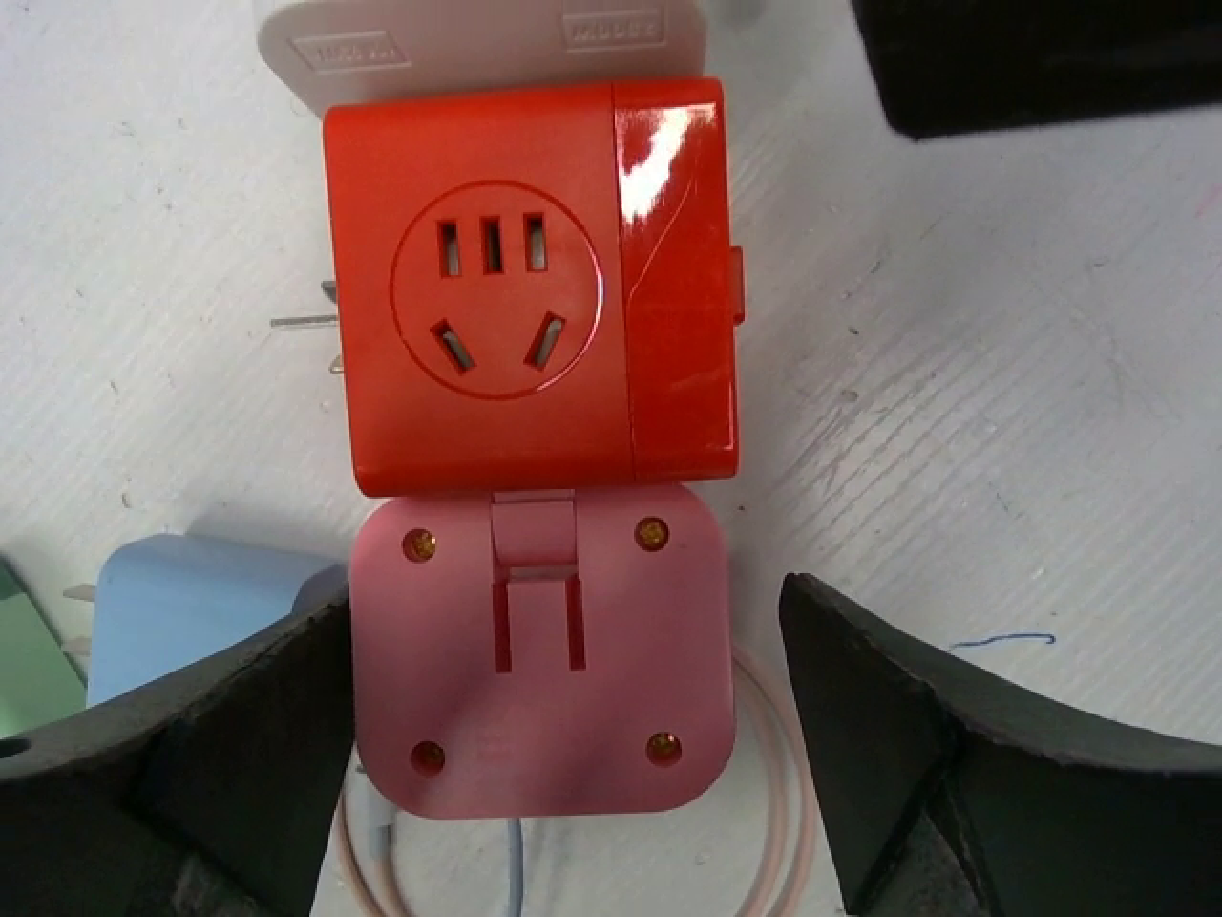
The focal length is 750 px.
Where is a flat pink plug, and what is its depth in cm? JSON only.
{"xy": [545, 660], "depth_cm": 12.4}
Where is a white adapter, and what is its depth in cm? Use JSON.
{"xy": [487, 39], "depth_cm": 10.0}
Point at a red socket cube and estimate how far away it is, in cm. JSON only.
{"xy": [526, 287], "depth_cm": 10.7}
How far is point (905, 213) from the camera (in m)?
0.160
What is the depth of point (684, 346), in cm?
10.7
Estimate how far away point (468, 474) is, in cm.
11.1
